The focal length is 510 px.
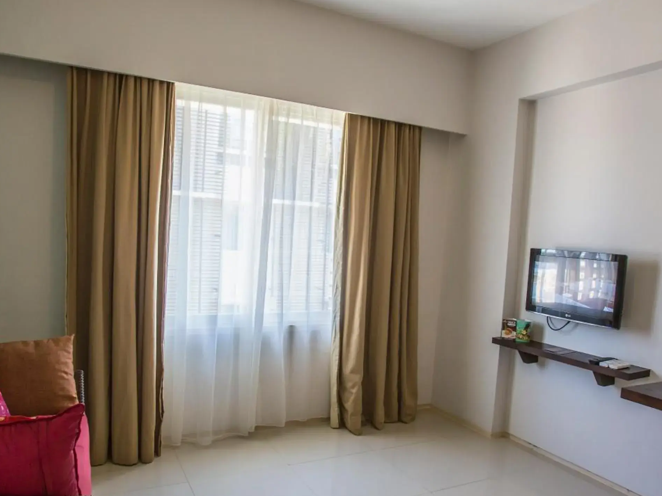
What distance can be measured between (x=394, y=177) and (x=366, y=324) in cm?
110

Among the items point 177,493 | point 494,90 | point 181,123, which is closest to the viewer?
point 177,493

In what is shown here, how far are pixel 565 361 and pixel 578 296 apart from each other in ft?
1.31

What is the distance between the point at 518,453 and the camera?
10.9ft

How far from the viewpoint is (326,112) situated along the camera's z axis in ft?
11.6

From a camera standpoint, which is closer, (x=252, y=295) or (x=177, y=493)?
(x=177, y=493)

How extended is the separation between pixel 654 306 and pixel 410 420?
74.4 inches

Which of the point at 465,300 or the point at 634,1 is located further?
the point at 465,300

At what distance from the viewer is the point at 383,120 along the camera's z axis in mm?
3681

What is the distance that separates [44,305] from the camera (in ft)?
9.30

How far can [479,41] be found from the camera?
12.3ft

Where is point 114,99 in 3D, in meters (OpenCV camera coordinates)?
(-1.19, -0.81, 2.88)

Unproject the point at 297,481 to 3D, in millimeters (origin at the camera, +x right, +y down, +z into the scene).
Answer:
(-189, 1316, 2770)

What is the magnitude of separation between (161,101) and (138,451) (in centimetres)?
202

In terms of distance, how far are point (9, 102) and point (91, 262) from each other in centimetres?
93

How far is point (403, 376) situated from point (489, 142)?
1.86m

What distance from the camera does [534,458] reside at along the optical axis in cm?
323

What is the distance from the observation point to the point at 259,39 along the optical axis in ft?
10.4

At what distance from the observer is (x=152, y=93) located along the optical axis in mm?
2940

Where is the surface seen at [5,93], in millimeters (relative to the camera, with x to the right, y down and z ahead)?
(-1719, -812, 2762)

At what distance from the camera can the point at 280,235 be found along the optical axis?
11.2 ft

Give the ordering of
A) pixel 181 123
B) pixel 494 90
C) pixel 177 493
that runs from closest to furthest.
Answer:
pixel 177 493, pixel 181 123, pixel 494 90

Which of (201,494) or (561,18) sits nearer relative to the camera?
(201,494)
